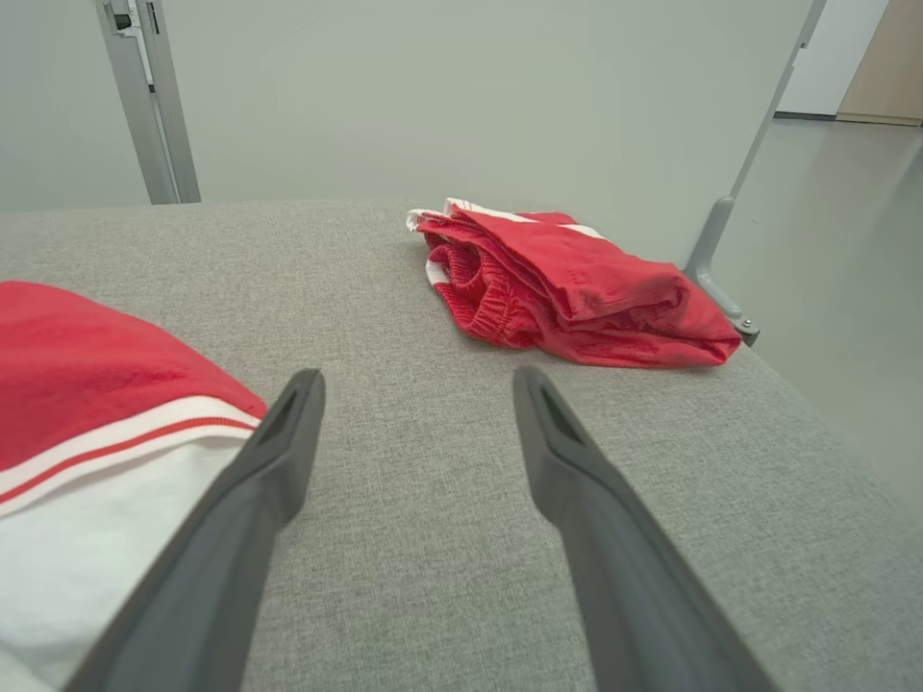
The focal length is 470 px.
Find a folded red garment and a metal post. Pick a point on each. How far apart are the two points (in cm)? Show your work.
Folded red garment: pixel (575, 287), depth ≈ 22.5 cm
Metal post: pixel (146, 97), depth ≈ 59.8 cm
Offset across the image ≈ 50.1 cm
Depth offset = 59.8 − 22.5 = 37.3 cm
Total distance = √(offset across the image² + depth offset²) = √(50.1² + 37.3²) = 62.5 cm
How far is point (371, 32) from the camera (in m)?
0.612
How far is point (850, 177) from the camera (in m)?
2.281
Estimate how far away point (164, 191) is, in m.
0.672
